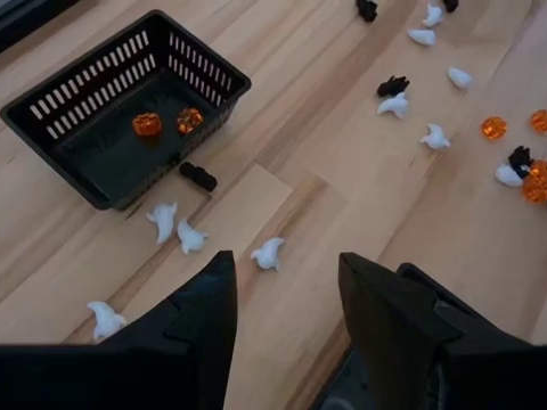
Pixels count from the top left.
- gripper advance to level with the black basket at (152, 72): 0.27 m
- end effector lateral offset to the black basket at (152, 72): 0.12 m left
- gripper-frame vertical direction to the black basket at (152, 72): Up
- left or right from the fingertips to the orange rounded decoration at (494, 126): Right
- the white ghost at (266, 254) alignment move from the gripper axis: 0.01 m left, 0.08 m down
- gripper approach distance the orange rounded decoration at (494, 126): 0.29 m
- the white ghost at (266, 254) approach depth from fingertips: 0.17 m
